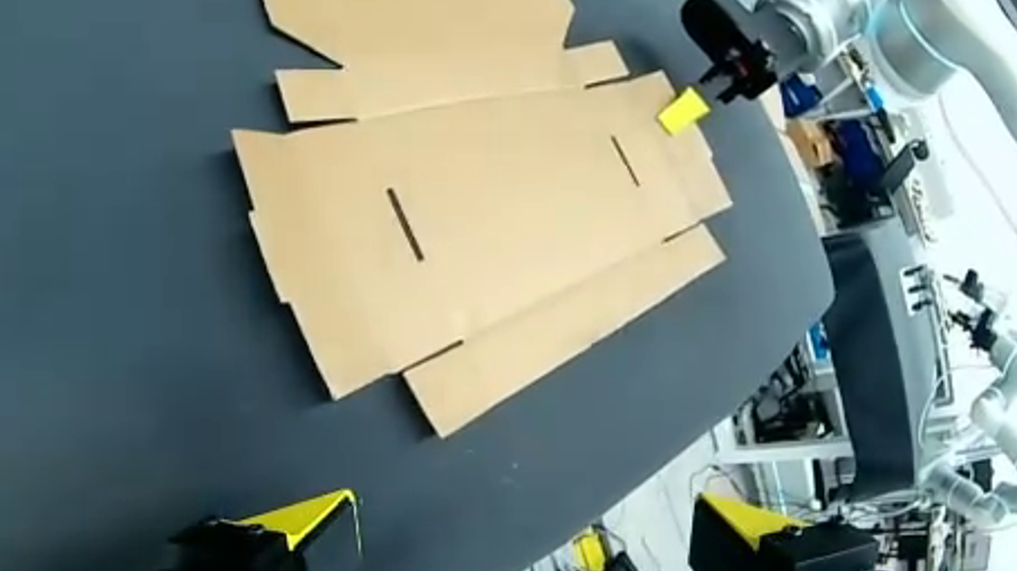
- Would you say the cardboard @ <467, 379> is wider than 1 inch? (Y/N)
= Y
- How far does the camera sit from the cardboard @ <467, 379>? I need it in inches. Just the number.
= 9.4
